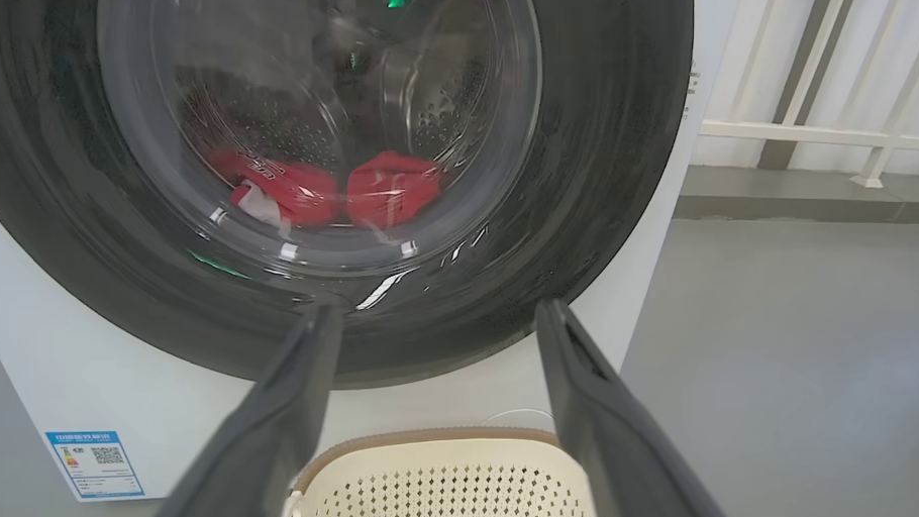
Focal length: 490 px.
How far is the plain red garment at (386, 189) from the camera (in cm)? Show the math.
Real size ≈ 8.8 cm
Edges: (347, 189), (440, 189)
Apparent size = 440 − 347 = 93 px
Depth = focal length × real size / apparent size = 490 × 8.8 / 93 = 46.4 cm
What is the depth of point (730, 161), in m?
1.508
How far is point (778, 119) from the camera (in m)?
1.396
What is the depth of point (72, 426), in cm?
45.0
